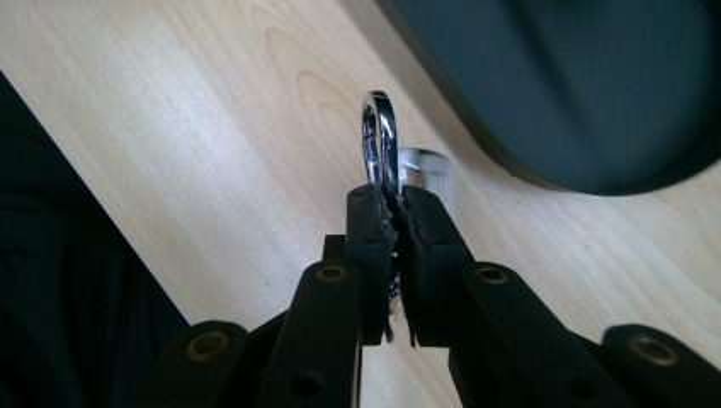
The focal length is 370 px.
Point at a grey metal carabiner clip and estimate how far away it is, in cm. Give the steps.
Location: (380, 118)
Opposite edges: (378, 90), (381, 189)
Size in pixels = sqrt((381 - 378)^2 + (189 - 90)^2) = 99 px
Physical size: about 2.9 cm
Distance = focal length * physical size / size in pixels = 370 * 2.9 / 99 = 10.8 cm
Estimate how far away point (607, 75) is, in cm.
19.9
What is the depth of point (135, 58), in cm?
20.6
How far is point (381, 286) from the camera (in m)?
0.08
